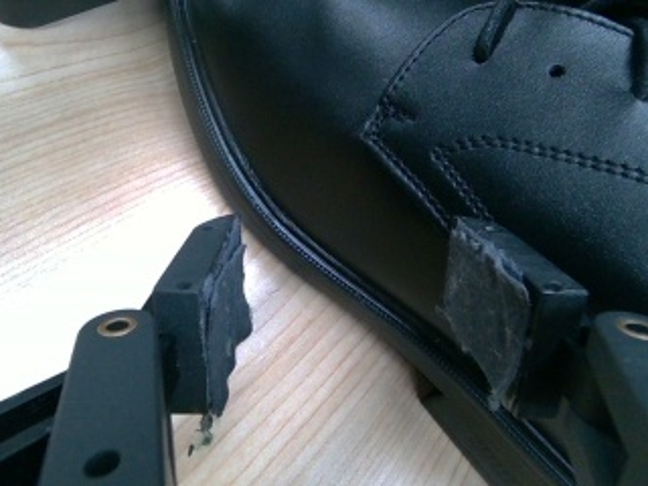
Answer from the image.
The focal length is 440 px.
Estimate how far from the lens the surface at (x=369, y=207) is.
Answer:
11.6 centimeters
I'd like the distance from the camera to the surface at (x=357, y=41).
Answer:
10.9 centimeters
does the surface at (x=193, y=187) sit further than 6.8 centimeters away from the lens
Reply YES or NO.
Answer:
YES
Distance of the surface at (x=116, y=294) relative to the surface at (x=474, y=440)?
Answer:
11.4 centimeters
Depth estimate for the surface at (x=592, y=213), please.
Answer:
8.6 centimeters
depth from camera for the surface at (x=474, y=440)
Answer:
12.9 centimeters
